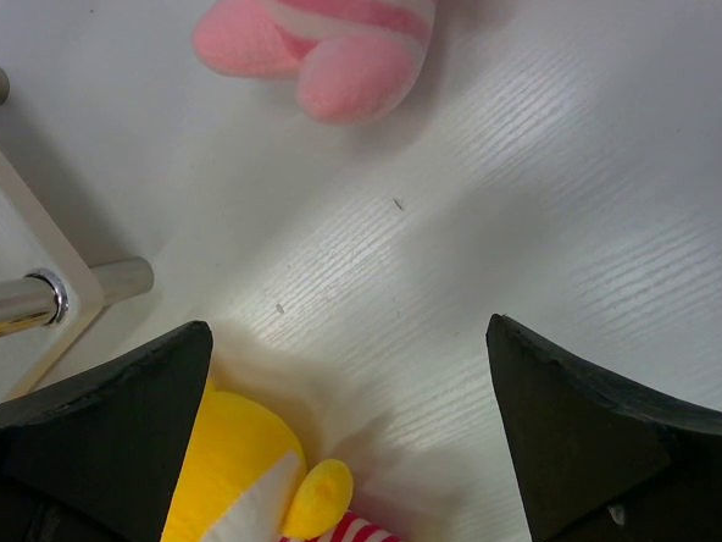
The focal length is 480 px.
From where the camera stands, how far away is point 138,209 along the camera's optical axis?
29.8 centimetres

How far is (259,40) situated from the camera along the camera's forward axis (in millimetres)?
189

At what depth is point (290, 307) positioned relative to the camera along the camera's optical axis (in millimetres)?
277

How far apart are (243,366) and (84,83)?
0.199 metres

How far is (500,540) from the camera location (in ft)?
0.859

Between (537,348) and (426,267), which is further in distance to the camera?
(426,267)

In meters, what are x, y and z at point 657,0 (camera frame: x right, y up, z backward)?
(0.125, 0.114, -0.199)

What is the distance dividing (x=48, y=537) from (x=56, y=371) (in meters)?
0.322

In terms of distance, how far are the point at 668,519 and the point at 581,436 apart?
2.3 cm

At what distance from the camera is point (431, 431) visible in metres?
0.263

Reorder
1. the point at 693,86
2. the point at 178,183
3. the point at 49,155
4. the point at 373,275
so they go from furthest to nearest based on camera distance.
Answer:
the point at 49,155 > the point at 178,183 > the point at 373,275 > the point at 693,86

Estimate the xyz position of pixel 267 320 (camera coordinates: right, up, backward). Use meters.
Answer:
(-0.055, -0.029, -0.284)

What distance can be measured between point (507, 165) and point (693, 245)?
89mm

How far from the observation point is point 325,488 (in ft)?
0.741

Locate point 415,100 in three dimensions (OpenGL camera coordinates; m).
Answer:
(0.027, 0.084, -0.237)

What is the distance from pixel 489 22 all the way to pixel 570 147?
0.225 ft

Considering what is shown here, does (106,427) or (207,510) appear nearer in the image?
(106,427)

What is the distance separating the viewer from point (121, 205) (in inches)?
11.85

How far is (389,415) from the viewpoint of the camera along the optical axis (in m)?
0.270

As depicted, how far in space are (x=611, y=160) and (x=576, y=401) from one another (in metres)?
0.164

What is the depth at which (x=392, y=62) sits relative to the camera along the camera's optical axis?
0.568 feet

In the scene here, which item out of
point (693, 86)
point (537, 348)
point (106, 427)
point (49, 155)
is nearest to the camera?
point (106, 427)

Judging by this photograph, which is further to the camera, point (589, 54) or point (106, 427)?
point (589, 54)
